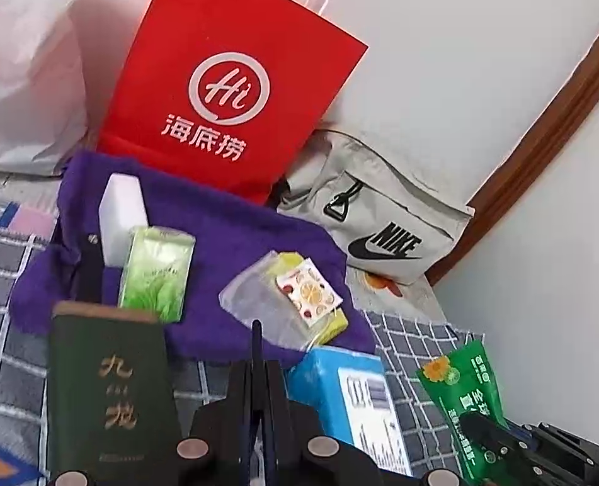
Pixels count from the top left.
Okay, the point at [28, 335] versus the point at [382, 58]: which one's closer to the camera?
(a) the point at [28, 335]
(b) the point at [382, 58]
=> a
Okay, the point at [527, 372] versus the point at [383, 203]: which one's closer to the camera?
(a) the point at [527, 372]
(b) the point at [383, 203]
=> b
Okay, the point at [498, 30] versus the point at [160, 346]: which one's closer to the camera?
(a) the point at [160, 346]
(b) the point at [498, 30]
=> a
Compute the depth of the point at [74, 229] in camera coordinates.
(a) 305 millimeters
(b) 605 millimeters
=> a
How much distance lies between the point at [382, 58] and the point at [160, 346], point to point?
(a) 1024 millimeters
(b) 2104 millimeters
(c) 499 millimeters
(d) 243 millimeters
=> c
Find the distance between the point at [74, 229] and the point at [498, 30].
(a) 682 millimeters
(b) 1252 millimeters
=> a
